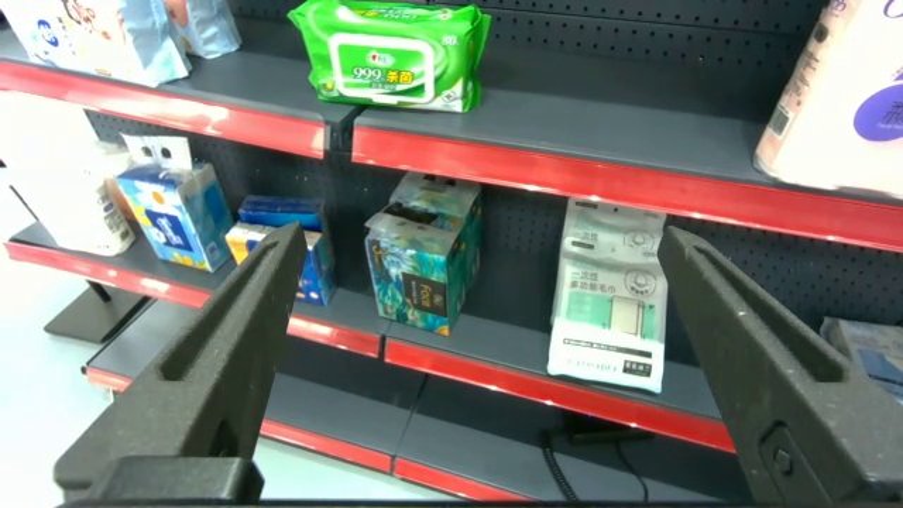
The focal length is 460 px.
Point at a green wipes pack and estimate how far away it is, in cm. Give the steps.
Location: (392, 55)
Edge pixels: (304, 50), (480, 60)
Apparent size = sqrt((480 - 304)^2 + (60 - 50)^2) = 176 px
Physical size ≈ 19.2 cm
Distance = focal length * physical size / apparent size = 460 * 19.2 / 176 = 50.2 cm
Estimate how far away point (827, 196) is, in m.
0.420
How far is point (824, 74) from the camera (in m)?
0.387
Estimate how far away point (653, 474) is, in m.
0.964
